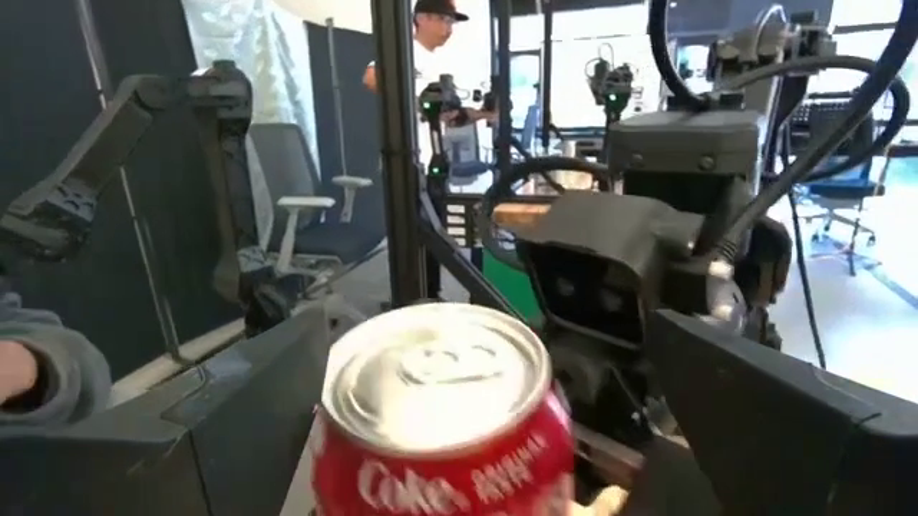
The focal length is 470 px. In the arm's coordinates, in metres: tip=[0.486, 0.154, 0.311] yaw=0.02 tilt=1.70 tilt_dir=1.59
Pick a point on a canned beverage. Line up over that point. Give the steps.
Canned beverage: at (448, 439)
Spot straight below the gripper: (501, 346)
Gap right in the picture ≈ -0.013 m
Gap up in the picture ≈ -0.026 m
Picture right, in the arm's axes = (cos(yaw), sin(yaw)) = (cos(0.02), sin(0.02)) = (1.000, 0.020)
Picture up, in the arm's axes = (-sin(yaw), cos(yaw)) = (-0.020, 1.000)
Move = gap right * picture right + gap up * picture up = -0.013 * (1.000, 0.020) + (-0.026) * (-0.020, 1.000) = (-0.012, -0.026) m
Target = tip + move = (0.486, 0.154) + (-0.012, -0.026) = (0.474, 0.128) m
Length of the move = sqrt((-0.012)^2 + (-0.026)^2) = 0.029 m
Lined up before the move (within 0.02 m)? 0.029 >= 0.02, so no
